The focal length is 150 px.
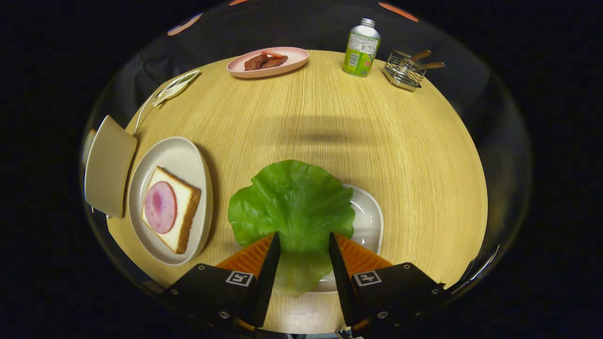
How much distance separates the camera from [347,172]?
18.3 cm

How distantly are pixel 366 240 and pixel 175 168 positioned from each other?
284mm

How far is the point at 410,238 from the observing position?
15.0cm

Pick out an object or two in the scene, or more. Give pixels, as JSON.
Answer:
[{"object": "round ham slice", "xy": [160, 207]}]

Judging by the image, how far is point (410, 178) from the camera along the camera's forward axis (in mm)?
181

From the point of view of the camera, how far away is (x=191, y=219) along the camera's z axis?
0.489 feet

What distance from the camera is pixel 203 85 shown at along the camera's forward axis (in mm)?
269

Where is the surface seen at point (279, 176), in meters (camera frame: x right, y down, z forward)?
(-0.026, 0.001, 0.148)

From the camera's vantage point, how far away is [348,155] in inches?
7.53

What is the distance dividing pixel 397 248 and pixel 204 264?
0.199 metres

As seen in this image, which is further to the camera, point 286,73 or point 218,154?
point 286,73

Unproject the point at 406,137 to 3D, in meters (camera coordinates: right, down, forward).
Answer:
(0.164, -0.072, 0.207)

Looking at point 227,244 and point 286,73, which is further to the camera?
point 286,73

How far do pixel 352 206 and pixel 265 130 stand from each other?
0.163m

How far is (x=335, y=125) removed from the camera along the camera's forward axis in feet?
0.687

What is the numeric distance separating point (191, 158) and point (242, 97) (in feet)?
0.523

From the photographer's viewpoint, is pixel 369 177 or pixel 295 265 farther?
pixel 369 177

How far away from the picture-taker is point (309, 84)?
24.9cm
